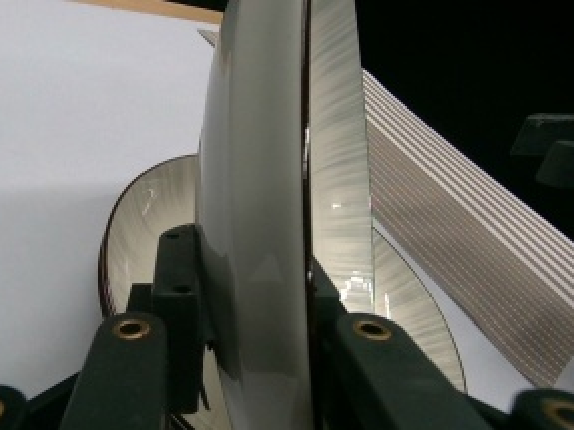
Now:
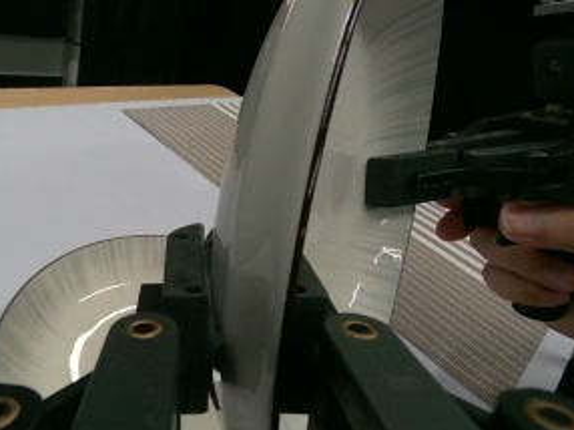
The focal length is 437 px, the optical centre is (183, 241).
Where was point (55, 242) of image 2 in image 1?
[136, 150]
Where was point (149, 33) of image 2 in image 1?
out of view
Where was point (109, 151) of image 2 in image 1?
[186, 70]
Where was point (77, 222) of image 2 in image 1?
[157, 135]
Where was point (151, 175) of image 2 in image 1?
hidden
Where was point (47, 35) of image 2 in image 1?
out of view
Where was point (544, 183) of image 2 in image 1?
out of view
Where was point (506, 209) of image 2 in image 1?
out of view
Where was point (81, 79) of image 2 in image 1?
out of view
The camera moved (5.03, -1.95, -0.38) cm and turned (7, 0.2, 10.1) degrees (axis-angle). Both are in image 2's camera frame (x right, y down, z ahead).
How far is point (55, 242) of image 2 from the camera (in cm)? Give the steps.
Same point in image 1: (136, 150)
Lens distortion: small
Without the rotation = (136, 150) rotated by (-7, -0.2, -10.1) degrees = (125, 214)
Shift in x = 125 - 55 = 70 px
Pixels from centre = 125 - 183 = -58 px
Depth = (focal length * move right - pixels from centre * move ahead) / shift = (437 * 5.03 - (-58) * (-0.38)) / 70 = (2198.11 - 22.04) / 70 = 2176.07 / 70 = 31.1 cm
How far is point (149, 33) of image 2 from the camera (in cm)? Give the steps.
Same point in image 1: out of view, so can't triangulate
Depth ≈ 153.1 cm
